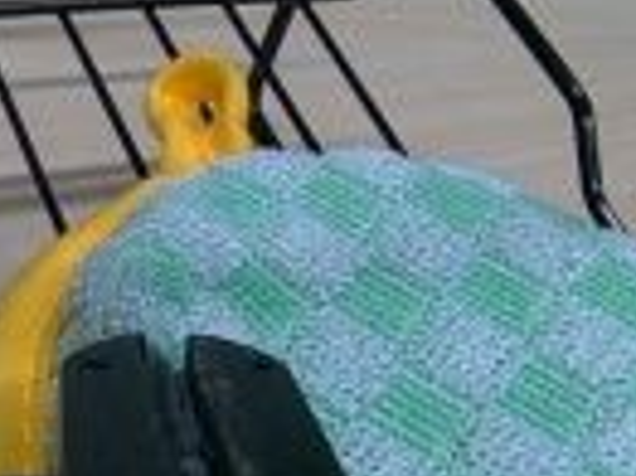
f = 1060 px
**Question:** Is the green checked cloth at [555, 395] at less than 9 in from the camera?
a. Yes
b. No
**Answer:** a

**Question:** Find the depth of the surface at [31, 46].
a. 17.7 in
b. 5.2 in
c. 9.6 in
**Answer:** c

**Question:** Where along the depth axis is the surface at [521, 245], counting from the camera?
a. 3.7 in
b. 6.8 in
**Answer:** b

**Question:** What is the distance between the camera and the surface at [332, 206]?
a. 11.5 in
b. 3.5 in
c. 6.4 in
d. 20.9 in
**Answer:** c

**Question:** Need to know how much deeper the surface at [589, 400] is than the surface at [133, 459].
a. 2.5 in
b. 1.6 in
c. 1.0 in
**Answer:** a

